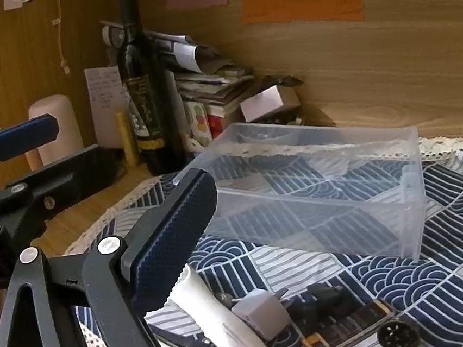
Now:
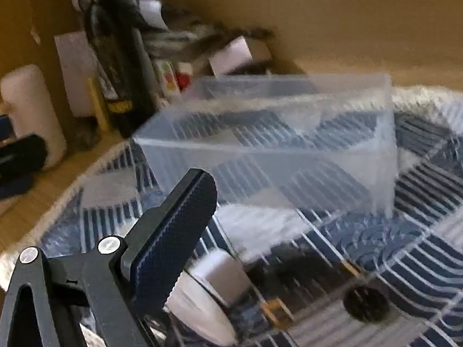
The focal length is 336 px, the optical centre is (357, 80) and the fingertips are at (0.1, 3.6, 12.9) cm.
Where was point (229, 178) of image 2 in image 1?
[263, 222]
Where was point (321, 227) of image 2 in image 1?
[353, 270]
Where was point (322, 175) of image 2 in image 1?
[352, 221]
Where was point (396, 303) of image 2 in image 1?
[424, 338]
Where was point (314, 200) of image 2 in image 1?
[345, 243]
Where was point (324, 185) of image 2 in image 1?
[354, 231]
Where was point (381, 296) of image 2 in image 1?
[411, 331]
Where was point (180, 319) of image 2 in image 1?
out of view
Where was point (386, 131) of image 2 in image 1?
[411, 180]
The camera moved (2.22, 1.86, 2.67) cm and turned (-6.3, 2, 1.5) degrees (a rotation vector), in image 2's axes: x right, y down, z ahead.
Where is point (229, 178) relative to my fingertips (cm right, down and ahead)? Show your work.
In image 1: (263, 222)
Lens distortion: too large to triangulate
Depth by eye: about 28.7 cm
Right of the camera: about -11.9 cm
Down from the camera: about 9.1 cm
From the fingertips = (right, down, depth) - fingertips = (-11.9, 9.1, 28.7) - (0.1, 3.6, 12.9) = (-12.0, 5.5, 15.8) cm
Between the fingers? no
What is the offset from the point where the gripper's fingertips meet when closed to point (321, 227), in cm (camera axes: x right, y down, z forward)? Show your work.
In image 1: (353, 270)
Lens distortion: too large to triangulate
Depth by eye: about 27.7 cm
Right of the camera: about -3.2 cm
Down from the camera: about 13.1 cm
From the fingertips = (right, down, depth) - fingertips = (-3.2, 13.1, 27.7) - (0.1, 3.6, 12.9) = (-3.3, 9.5, 14.8) cm
Between the fingers? no
